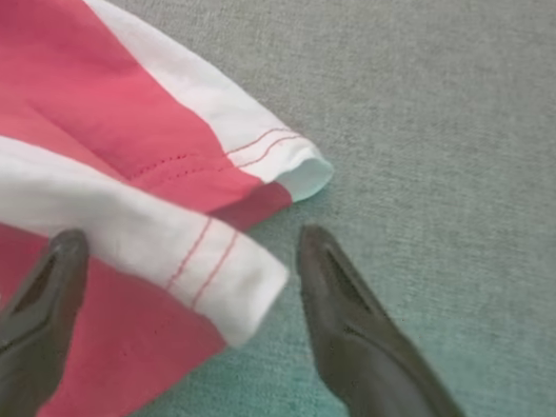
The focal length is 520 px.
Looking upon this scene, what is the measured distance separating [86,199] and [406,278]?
0.090 meters

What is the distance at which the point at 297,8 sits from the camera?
0.197 m

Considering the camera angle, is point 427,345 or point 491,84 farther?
point 491,84

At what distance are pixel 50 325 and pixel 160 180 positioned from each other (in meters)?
0.057

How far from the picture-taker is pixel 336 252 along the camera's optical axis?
0.099m

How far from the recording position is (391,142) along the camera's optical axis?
0.170 m

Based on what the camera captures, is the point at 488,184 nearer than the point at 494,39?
Yes

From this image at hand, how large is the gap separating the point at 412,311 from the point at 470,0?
0.427 ft

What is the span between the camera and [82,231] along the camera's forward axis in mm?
102

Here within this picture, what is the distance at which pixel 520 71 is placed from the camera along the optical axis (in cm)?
19.2

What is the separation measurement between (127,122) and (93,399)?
0.074 meters

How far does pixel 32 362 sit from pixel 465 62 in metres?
0.171

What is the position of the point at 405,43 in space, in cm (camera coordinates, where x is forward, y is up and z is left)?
(19.3, 5.8, -4.4)

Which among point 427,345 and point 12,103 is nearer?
point 12,103

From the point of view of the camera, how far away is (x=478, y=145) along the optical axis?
0.568 ft

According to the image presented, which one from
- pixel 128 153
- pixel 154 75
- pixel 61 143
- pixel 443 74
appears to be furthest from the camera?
pixel 443 74

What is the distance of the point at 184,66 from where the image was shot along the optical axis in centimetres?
16.0

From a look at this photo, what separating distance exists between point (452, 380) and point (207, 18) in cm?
14.2

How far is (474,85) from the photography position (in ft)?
0.609

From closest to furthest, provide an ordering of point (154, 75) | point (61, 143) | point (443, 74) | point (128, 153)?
point (61, 143) → point (128, 153) → point (154, 75) → point (443, 74)

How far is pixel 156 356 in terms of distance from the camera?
0.123m

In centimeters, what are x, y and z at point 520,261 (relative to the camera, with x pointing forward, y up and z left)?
(15.5, -1.5, -6.5)

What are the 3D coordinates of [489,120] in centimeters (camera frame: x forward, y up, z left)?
(17.9, 2.8, -6.6)
